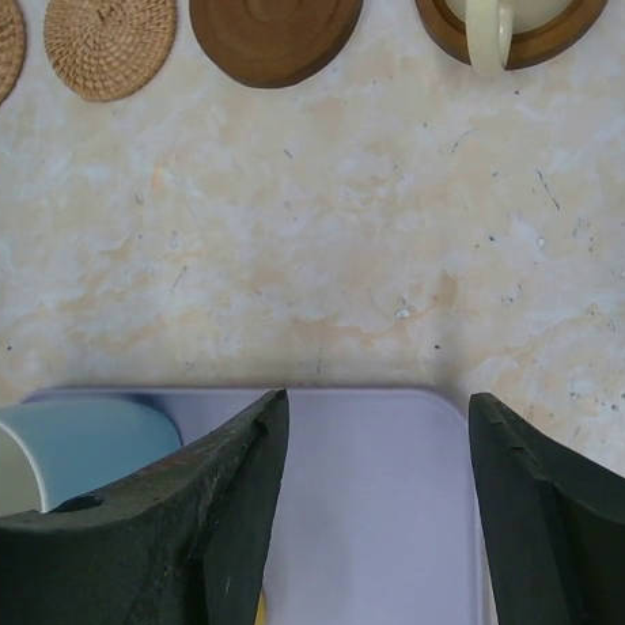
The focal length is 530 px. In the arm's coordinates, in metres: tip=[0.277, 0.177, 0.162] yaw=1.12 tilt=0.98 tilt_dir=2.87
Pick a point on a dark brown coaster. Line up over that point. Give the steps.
Dark brown coaster: pixel (536, 46)
Where the gripper would land: (449, 389)
Error right in the picture ~ 0.048 m
Error up in the picture ~ 0.180 m
Picture right, in the arm's axes = (cos(yaw), sin(yaw)) = (cos(1.12), sin(1.12)) = (0.436, 0.900)
Picture up, in the arm's axes = (-sin(yaw), cos(yaw)) = (-0.900, 0.436)
Move = error right * picture right + error up * picture up = 0.048 * (0.436, 0.900) + 0.180 * (-0.900, 0.436) = (-0.141, 0.122) m
Target = tip + move = (0.277, 0.177) + (-0.141, 0.122) = (0.136, 0.299) m
Length of the move = sqrt((-0.141)**2 + 0.122**2) = 0.186 m
Already lined up (within 0.02 m)? 0.186 >= 0.02, so no
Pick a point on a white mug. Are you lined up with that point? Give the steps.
White mug: pixel (493, 21)
Where the gripper would land: (449, 389)
Error right in the picture ~ 0.030 m
Error up in the picture ~ 0.152 m
Picture right, in the arm's axes = (cos(yaw), sin(yaw)) = (cos(1.12), sin(1.12)) = (0.436, 0.900)
Picture up, in the arm's axes = (-sin(yaw), cos(yaw)) = (-0.900, 0.436)
Move = error right * picture right + error up * picture up = 0.030 * (0.436, 0.900) + 0.152 * (-0.900, 0.436) = (-0.124, 0.093) m
Target = tip + move = (0.277, 0.177) + (-0.124, 0.093) = (0.153, 0.270) m
Length of the move = sqrt((-0.124)**2 + 0.093**2) = 0.155 m
Lined up (within 0.02 m)? 0.155 >= 0.02, so no
